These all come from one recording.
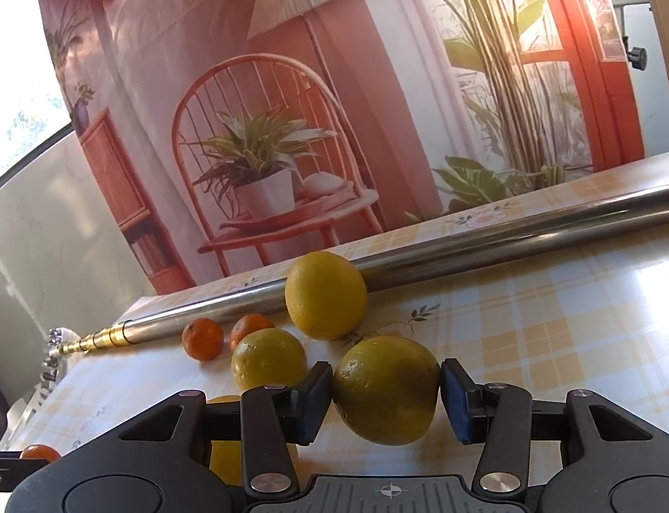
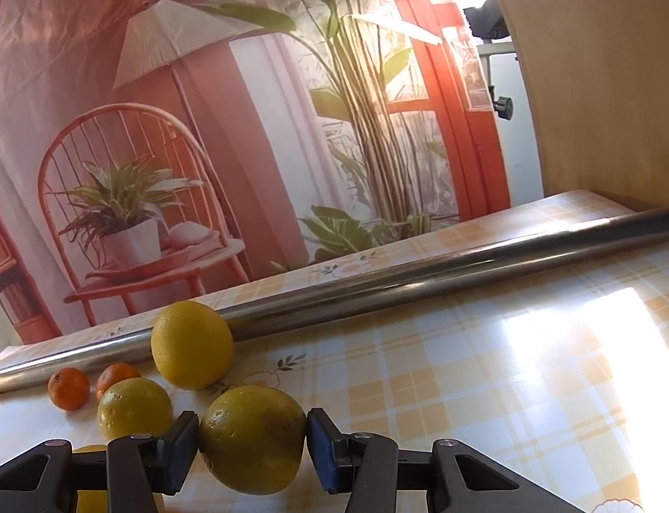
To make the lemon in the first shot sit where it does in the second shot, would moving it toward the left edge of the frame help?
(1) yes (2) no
1
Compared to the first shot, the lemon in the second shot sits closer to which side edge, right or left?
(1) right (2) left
2
